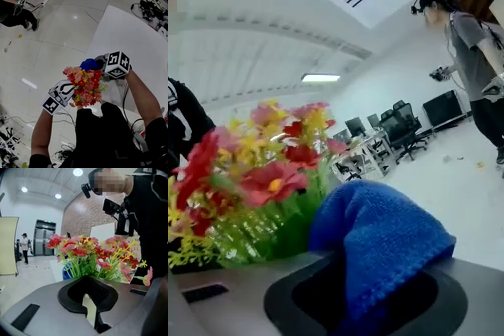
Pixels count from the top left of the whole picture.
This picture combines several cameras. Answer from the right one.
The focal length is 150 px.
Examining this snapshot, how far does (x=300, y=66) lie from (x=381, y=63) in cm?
208.5

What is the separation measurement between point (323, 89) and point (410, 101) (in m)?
2.73

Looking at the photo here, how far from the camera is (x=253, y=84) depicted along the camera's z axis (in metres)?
2.85

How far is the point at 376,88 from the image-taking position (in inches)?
149.58

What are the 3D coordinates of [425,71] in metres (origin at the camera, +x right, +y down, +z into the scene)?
(2.065, -2.419, 2.903)

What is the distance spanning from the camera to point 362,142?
9.222 feet

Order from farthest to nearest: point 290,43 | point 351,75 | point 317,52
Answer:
point 351,75, point 317,52, point 290,43

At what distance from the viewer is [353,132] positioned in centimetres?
312.3

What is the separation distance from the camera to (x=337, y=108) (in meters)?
4.74

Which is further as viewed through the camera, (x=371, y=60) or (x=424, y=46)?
(x=371, y=60)

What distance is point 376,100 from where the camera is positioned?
12.850 ft

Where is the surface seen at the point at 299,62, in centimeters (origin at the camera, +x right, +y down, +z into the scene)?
(-86.7, -225.2, 294.3)

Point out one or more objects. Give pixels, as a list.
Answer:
- green stems [264,224]
- cloth [374,240]

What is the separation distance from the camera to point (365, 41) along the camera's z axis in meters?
2.54

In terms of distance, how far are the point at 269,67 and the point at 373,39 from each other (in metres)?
2.15

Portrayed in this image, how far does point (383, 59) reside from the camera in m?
3.39

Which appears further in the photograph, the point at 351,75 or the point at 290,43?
the point at 351,75

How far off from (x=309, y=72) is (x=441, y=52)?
3254mm
